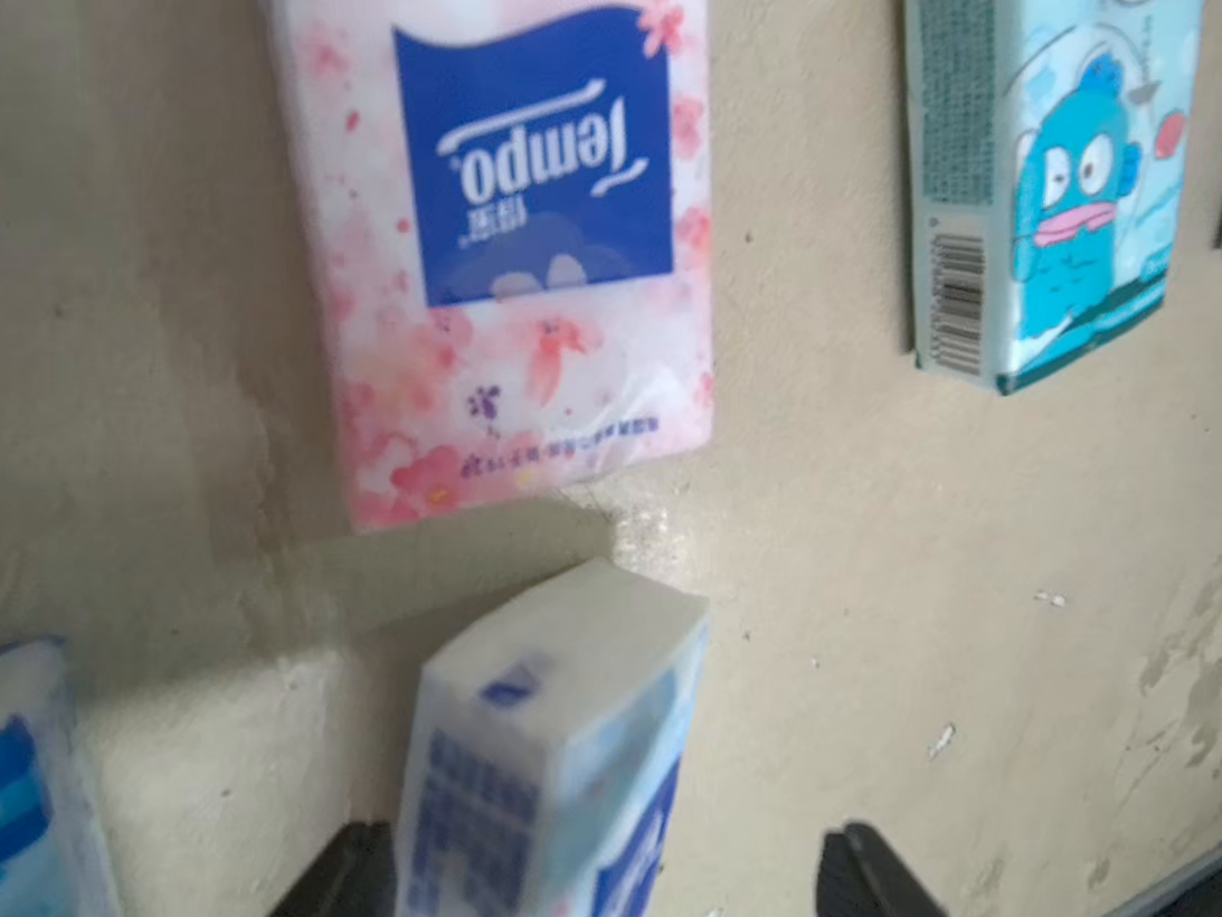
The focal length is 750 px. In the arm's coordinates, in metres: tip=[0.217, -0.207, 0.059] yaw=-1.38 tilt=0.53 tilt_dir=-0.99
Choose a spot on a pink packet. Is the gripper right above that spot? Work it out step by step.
Pink packet: at (540, 828)
Going straight down, the gripper lands at: (596, 832)
Error right in the image ≈ -0.008 m
Error up in the image ≈ 0.005 m
Image right, in the arm's axes = (cos(yaw), sin(yaw)) = (cos(-1.38), sin(-1.38)) = (0.190, -0.982)
Image up, in the arm's axes = (-sin(yaw), cos(yaw)) = (0.982, 0.190)
Move = error right × image right + error up × image up = -0.008 × (0.190, -0.982) + 0.005 × (0.982, 0.190) = (0.003, 0.009) m
New position = tip + move = (0.217, -0.207) + (0.003, 0.009) = (0.220, -0.198) m
Distance to move = √(0.003² + 0.009²) = 0.009 m
Lined up (within 0.02 m)? 0.009 < 0.02, so yes
